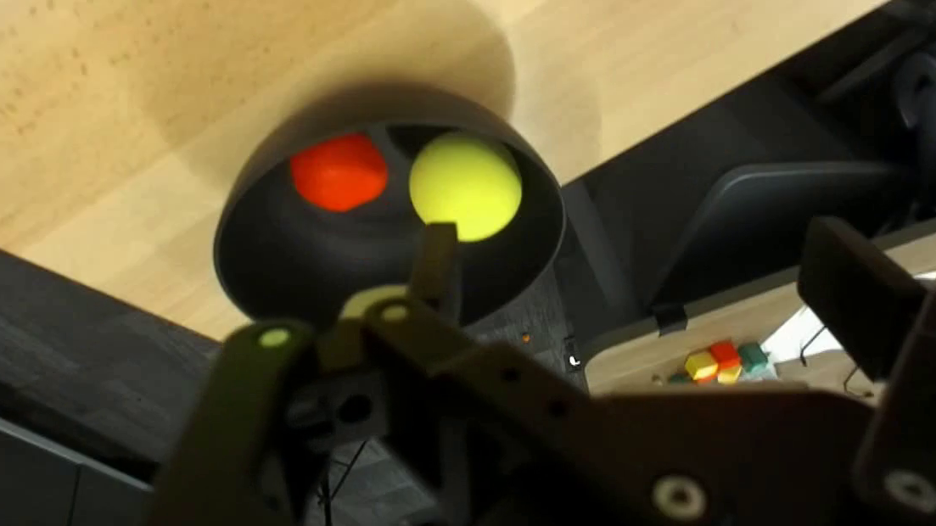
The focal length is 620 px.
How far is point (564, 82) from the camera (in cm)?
34.2
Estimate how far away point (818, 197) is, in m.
1.31
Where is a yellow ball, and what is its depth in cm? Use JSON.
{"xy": [464, 171], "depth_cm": 30.5}
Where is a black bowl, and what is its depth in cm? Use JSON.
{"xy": [302, 254], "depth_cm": 34.9}
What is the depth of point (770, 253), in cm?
142.9
